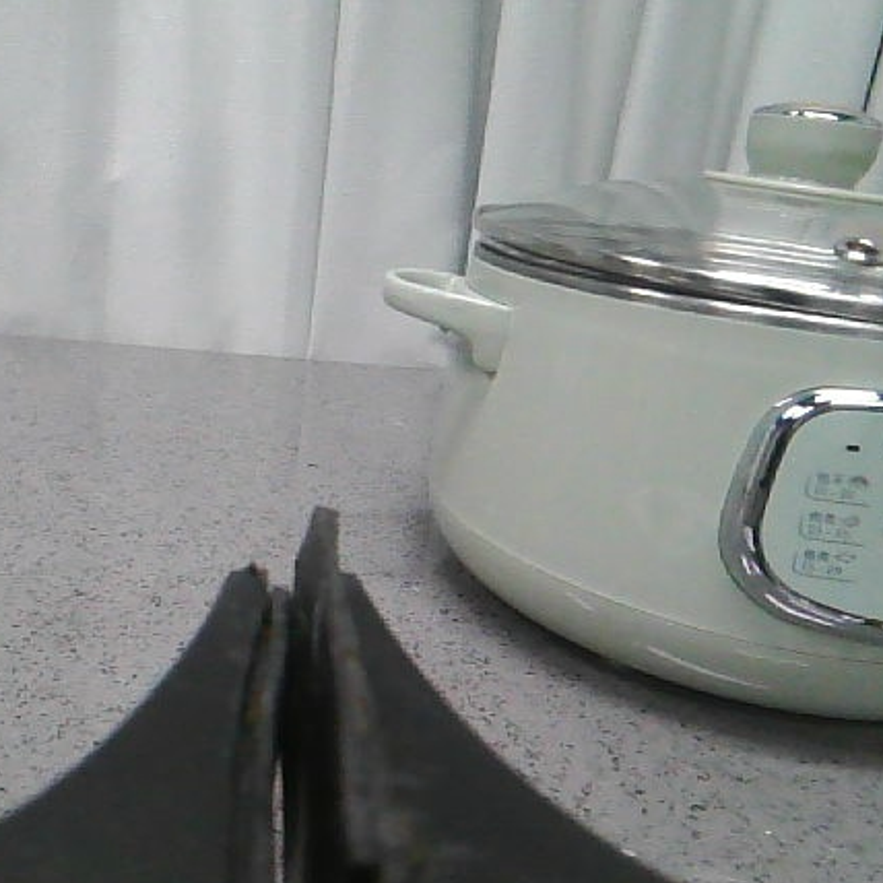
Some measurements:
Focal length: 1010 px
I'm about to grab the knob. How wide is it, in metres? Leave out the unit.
0.027
